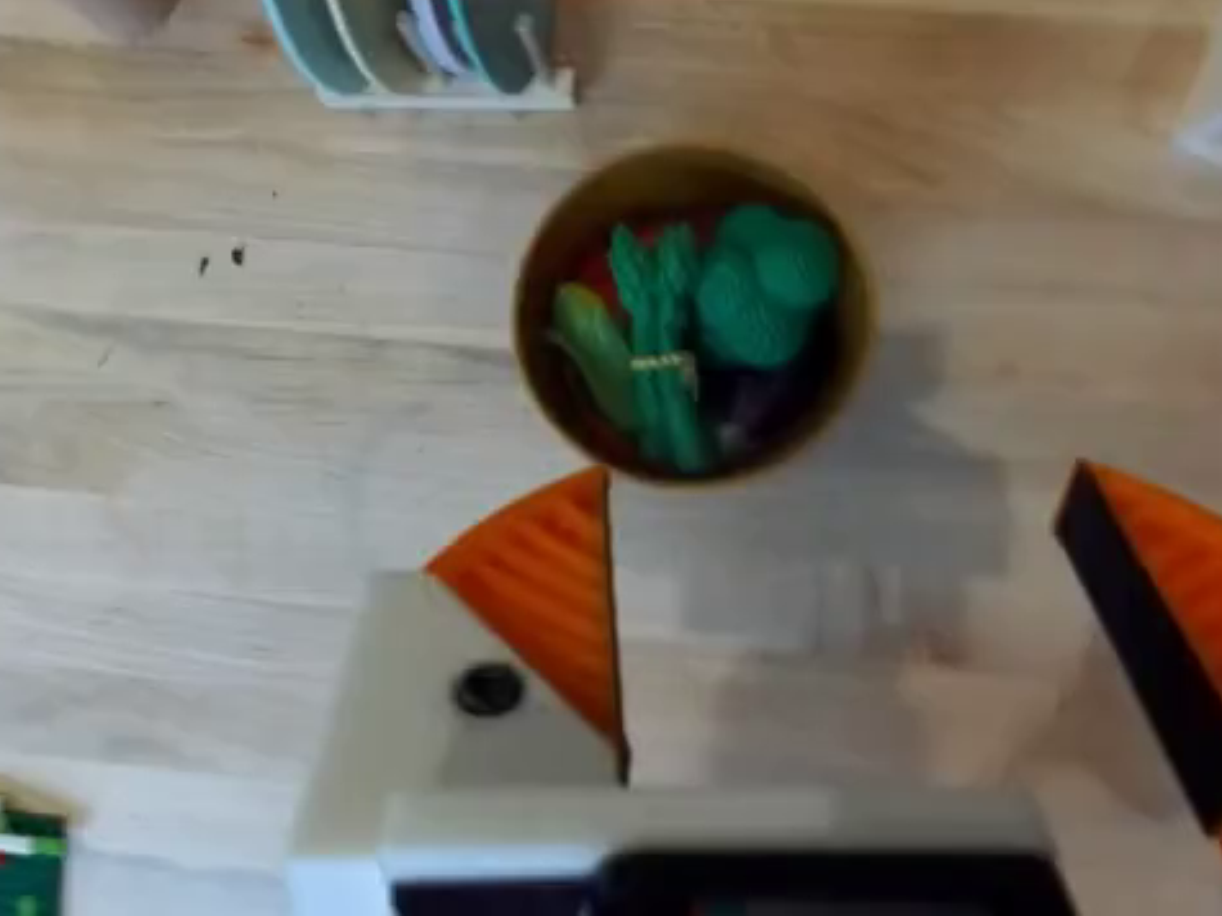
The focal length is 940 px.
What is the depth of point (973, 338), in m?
0.44
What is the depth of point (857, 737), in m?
0.45
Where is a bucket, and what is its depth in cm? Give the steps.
Location: (659, 183)
Opposite edges: (515, 316), (870, 316)
Size in pixels = 870 - 515 = 355 px
Physical size ≈ 13.7 cm
Distance = focal length · physical size / size in pixels = 940 · 13.7 / 355 = 36.3 cm
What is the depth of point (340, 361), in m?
0.47
